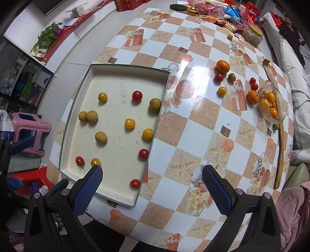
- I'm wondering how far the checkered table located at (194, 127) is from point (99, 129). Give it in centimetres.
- Around 20.9cm, point to point.
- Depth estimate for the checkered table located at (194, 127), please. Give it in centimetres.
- About 24.3cm from the camera.
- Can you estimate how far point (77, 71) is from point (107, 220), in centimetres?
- roughly 132.1cm
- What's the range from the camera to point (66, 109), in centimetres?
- Roughly 27.1cm.
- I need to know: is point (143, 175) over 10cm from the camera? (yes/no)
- Yes
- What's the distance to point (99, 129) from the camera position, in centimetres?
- 25.4cm or so.
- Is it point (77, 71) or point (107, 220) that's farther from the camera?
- Point (77, 71), I'd say.
